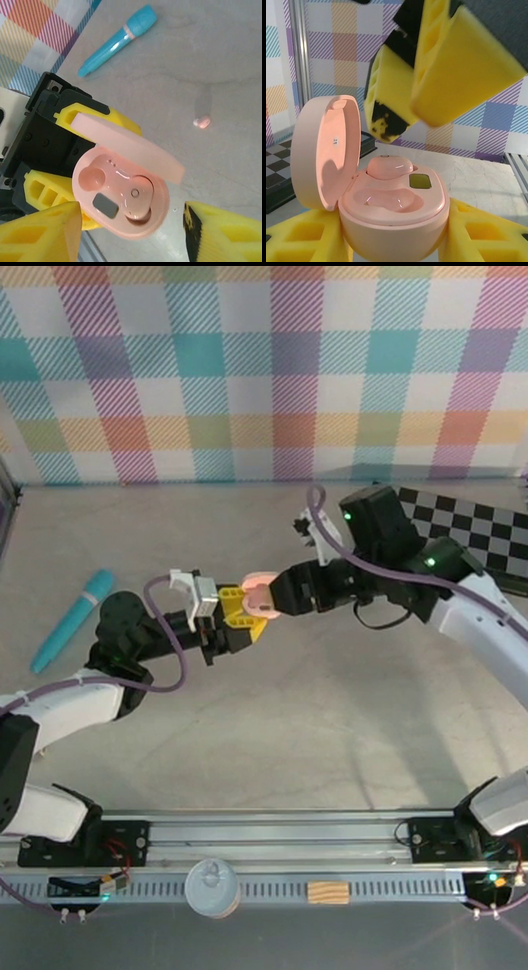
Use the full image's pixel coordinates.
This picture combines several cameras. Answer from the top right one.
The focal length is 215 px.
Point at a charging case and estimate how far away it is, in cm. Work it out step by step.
Location: (396, 219)
Opposite edges: (297, 122), (434, 249)
Apparent size = √((434 - 297)² + (249 - 122)²) = 187 px
Real size ≈ 5.6 cm
Depth = focal length × real size / apparent size = 215 × 5.6 / 187 = 6.4 cm
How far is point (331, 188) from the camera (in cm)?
7.9
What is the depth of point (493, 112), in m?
0.680
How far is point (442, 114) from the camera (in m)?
0.079
